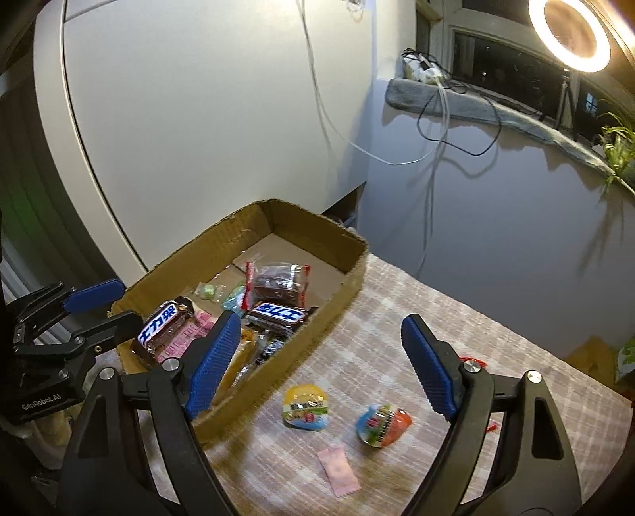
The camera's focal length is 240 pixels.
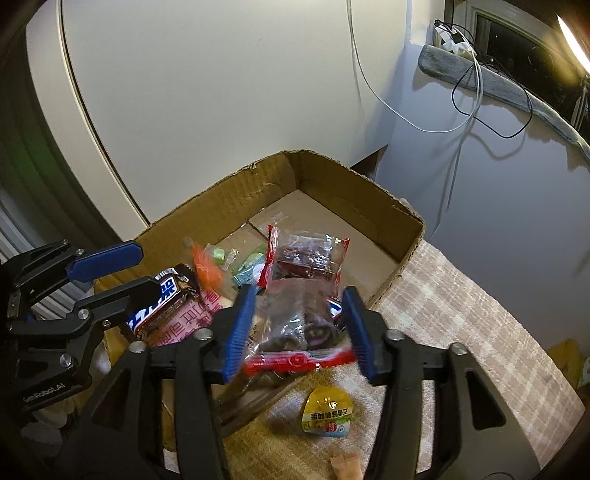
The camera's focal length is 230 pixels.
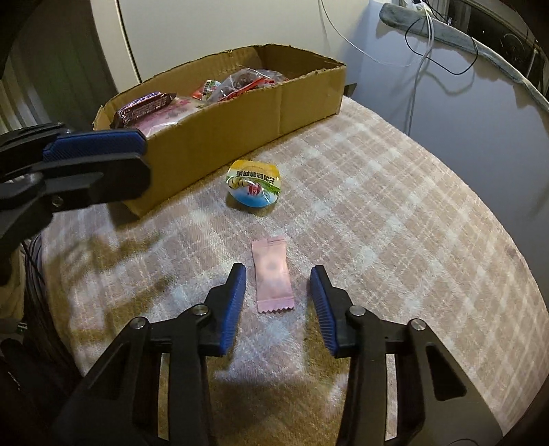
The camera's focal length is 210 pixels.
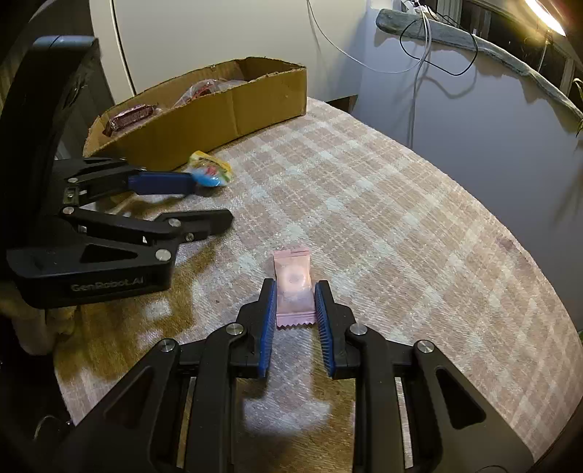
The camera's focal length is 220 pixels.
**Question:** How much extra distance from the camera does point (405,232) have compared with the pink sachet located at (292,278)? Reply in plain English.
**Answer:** 2.1 cm more distance.

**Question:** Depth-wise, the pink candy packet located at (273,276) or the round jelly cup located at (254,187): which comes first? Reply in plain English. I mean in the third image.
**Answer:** The pink candy packet is nearer the lens.

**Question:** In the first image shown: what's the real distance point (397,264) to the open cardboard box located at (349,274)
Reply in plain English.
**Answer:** Roughly 66.1 cm.

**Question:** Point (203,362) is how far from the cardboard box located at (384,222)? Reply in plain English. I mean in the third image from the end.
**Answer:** ~19.3 cm

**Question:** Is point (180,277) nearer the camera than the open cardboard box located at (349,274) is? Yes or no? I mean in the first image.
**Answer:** No

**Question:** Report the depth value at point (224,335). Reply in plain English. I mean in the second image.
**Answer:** Point (224,335) sits about 7.9 cm away.

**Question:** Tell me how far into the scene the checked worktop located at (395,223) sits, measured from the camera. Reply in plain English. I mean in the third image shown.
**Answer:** 14.8 cm, roughly.

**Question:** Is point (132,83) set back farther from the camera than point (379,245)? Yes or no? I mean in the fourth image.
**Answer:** Yes

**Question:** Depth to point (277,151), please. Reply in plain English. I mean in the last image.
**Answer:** That's 21.1 cm.

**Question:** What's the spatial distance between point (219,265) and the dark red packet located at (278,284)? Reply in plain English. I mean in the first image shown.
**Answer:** Estimated: 11.0 cm.

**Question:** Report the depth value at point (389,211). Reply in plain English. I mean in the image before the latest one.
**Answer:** Close to 15.4 cm.

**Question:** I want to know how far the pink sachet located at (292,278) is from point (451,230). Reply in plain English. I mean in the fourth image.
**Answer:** That's roughly 13.4 cm.

